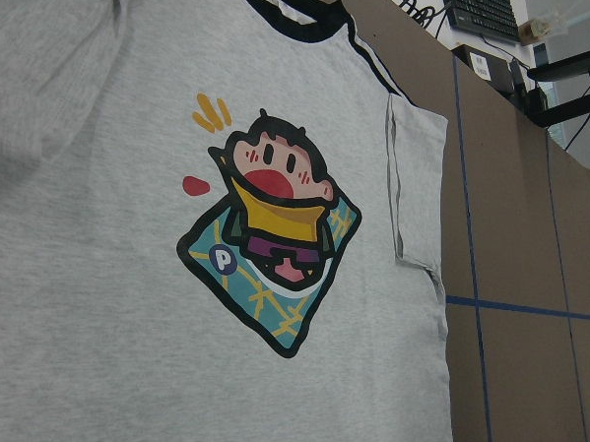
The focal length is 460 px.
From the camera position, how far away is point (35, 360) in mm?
253

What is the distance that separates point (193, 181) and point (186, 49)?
0.356 feet

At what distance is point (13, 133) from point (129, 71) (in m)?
0.122

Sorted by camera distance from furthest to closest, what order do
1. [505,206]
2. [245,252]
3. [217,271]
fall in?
[505,206] → [245,252] → [217,271]

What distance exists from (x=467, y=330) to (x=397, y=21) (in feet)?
1.406

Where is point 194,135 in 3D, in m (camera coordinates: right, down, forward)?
(-0.078, -0.067, 0.358)

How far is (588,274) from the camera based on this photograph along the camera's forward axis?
3.500 ft

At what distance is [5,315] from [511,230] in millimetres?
748

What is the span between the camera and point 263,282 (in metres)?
0.375

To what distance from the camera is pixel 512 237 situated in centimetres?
77.6

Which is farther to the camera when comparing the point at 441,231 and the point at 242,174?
the point at 441,231

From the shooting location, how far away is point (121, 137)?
0.315 meters

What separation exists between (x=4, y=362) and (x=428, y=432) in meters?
0.425

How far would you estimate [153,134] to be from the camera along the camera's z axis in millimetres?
333

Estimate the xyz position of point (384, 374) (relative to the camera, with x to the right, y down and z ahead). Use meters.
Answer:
(0.091, 0.156, 0.462)

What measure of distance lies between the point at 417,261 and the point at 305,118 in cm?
21.3

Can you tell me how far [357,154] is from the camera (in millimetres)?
503

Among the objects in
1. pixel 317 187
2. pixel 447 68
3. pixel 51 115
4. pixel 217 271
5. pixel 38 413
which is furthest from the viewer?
pixel 447 68

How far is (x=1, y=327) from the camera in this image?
24.4cm

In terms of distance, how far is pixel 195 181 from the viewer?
1.150ft

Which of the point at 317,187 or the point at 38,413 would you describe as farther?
the point at 317,187

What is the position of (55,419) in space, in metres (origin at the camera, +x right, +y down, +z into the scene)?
(-0.134, 0.111, 0.253)

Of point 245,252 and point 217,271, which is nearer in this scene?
point 217,271
